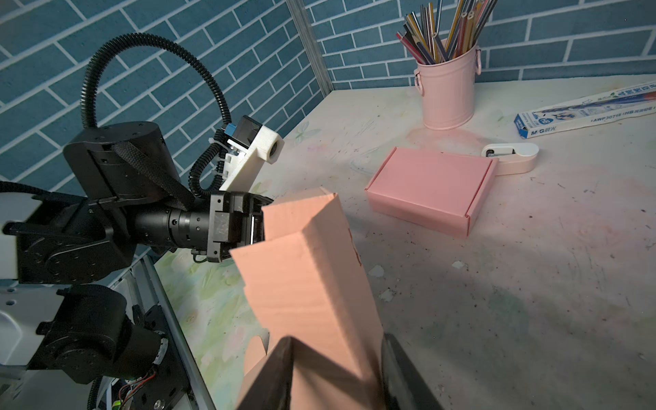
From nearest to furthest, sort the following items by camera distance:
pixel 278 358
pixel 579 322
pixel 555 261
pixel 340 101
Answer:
pixel 278 358, pixel 579 322, pixel 555 261, pixel 340 101

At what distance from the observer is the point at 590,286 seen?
22.7cm

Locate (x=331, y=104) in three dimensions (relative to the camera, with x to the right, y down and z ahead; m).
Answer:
(-0.007, -0.325, 0.730)

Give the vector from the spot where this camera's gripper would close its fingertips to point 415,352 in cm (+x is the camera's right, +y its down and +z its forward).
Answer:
(8.8, 8.7, 15.3)

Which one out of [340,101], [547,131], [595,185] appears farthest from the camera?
[340,101]

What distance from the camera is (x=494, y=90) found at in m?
0.467

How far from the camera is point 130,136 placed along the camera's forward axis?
202 millimetres

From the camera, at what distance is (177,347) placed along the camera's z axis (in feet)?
1.227

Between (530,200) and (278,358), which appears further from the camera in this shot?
(530,200)

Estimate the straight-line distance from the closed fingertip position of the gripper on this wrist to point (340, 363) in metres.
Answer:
0.012

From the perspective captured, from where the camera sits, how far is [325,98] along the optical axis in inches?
30.51

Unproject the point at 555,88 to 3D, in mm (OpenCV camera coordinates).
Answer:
(388, -208, 406)

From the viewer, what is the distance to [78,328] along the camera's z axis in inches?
10.40

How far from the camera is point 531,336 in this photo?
0.220 meters

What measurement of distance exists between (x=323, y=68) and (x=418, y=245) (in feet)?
2.336

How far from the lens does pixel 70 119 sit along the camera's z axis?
44.3 centimetres

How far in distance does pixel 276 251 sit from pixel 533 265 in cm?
30.1

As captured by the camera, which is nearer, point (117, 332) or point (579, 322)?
point (579, 322)

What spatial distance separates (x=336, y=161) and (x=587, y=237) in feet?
1.334

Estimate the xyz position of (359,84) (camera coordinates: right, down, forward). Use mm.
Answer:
(86, -399, 757)

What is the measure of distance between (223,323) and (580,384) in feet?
1.379

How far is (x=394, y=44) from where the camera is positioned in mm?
597

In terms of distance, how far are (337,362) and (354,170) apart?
41.8cm

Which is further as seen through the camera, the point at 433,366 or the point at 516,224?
the point at 516,224

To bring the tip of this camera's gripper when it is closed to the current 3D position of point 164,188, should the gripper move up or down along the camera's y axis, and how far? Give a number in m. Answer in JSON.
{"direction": "up", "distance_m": 0.074}

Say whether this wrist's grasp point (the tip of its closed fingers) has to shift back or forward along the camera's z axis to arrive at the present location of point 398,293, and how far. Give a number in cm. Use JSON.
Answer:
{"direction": "forward", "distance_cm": 19.8}

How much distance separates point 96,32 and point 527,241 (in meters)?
0.784
